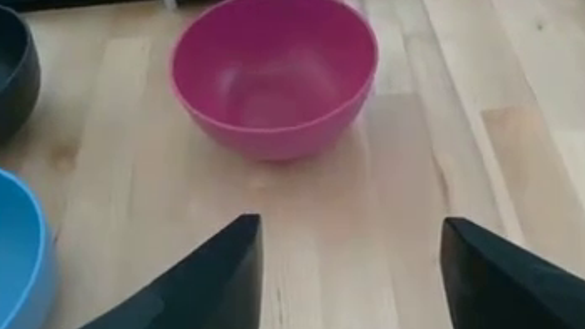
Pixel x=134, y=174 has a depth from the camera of 42.8 cm.
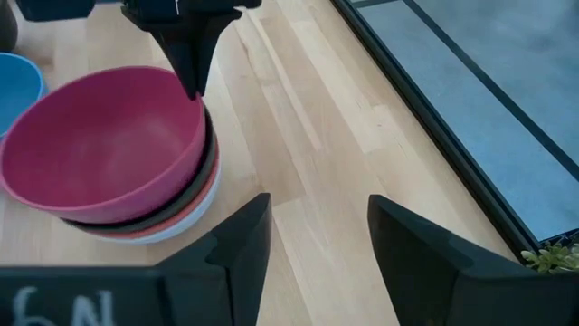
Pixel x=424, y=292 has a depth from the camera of 6.9 cm.
